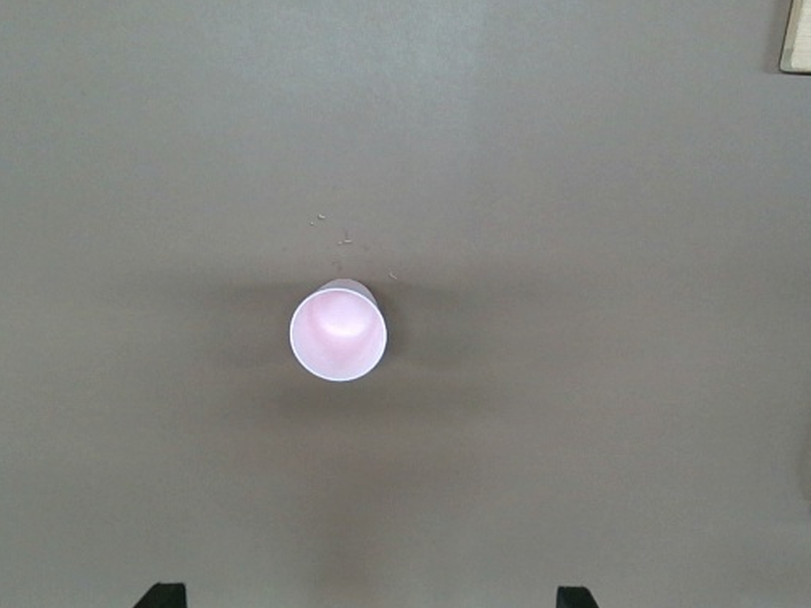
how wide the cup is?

approx. 8.0 centimeters

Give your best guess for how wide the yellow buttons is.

can't see any yellow buttons

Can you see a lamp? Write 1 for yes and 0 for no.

0

